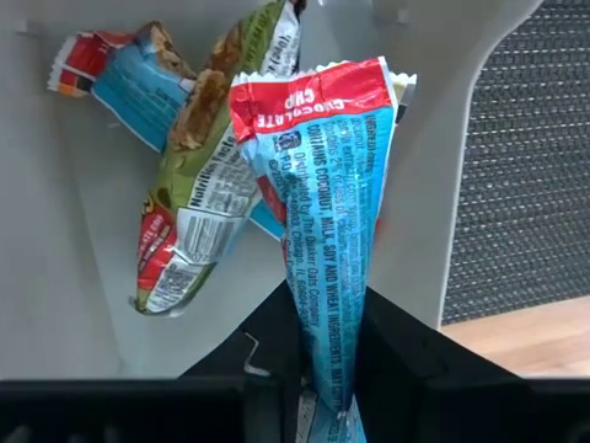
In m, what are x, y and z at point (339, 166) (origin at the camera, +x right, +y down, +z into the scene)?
(0.008, -0.010, 0.073)

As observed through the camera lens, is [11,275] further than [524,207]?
No

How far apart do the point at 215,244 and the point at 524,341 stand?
0.230 metres

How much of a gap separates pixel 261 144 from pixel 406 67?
0.330 feet

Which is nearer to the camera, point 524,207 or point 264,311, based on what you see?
point 264,311

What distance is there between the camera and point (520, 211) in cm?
21.9

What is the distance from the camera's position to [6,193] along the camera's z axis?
9.7 cm

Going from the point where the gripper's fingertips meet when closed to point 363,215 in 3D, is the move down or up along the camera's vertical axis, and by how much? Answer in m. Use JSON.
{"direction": "up", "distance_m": 0.021}

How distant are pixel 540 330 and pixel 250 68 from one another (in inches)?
10.19

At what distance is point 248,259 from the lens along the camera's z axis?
176 millimetres

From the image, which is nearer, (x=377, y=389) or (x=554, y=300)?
(x=377, y=389)

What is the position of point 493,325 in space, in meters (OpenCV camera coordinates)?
(0.124, 0.065, 0.249)

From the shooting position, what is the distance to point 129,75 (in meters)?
0.121

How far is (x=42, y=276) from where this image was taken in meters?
0.112

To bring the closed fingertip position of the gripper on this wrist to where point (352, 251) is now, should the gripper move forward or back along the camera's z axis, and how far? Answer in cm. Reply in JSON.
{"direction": "back", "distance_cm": 3.4}

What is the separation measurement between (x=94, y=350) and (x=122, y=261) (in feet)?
0.118

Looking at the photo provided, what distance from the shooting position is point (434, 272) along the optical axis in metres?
0.148

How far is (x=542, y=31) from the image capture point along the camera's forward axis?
181mm

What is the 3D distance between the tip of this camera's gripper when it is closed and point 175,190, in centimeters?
5.8

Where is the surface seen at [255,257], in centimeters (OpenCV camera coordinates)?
(-1.8, 1.6, 17.6)

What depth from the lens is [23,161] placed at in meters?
0.105

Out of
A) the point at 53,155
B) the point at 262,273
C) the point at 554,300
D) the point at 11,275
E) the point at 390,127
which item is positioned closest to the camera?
the point at 390,127

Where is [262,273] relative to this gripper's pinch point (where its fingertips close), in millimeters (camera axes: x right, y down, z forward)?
(-22, 4, 71)

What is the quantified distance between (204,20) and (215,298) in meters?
0.113

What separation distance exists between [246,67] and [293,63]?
0.013 meters

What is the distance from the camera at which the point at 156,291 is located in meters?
0.141

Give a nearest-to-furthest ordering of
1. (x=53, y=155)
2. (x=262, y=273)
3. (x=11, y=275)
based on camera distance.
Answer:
(x=11, y=275) → (x=53, y=155) → (x=262, y=273)
